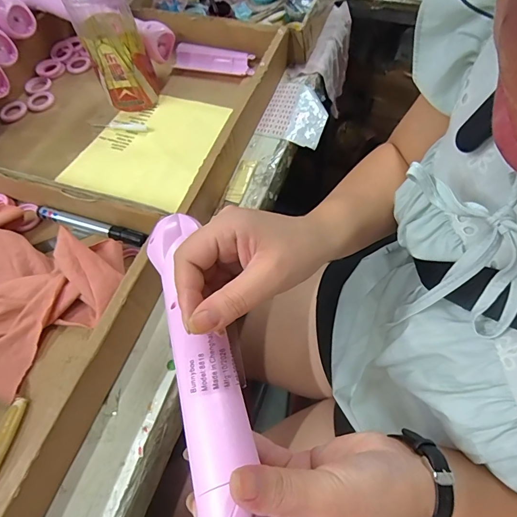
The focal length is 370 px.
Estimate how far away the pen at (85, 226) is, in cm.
41.8
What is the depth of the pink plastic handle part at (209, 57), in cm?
56.3
